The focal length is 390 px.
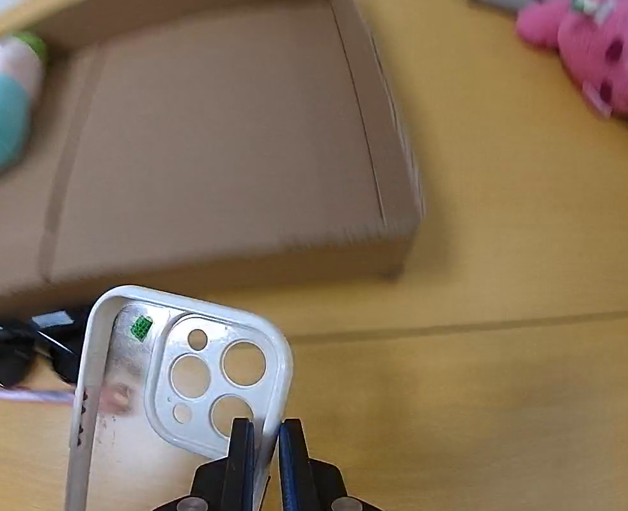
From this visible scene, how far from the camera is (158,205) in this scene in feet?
0.869

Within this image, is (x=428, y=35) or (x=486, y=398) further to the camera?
(x=428, y=35)

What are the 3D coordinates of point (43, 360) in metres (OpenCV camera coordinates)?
(-0.193, 0.069, 0.227)

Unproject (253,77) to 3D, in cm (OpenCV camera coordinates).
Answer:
(-4.6, -15.6, 31.4)

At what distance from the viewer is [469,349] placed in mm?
221

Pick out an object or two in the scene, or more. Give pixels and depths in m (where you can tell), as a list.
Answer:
- cardboard box (201, 141): 0.287 m
- phone case (162, 391): 0.109 m
- pink plush (617, 44)

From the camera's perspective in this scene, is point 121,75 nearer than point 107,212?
No

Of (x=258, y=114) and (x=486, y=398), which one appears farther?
(x=258, y=114)

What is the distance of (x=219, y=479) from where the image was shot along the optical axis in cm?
7.6

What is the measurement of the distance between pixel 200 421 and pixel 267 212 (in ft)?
0.558

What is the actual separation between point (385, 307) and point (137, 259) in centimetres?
16.5

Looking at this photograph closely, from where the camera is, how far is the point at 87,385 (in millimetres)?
107

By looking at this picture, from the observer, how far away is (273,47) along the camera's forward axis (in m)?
0.332

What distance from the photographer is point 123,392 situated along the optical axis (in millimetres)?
109

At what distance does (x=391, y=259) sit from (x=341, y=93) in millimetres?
158

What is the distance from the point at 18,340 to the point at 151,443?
208 millimetres

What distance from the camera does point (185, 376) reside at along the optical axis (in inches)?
4.46

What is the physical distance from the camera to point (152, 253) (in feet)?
0.817
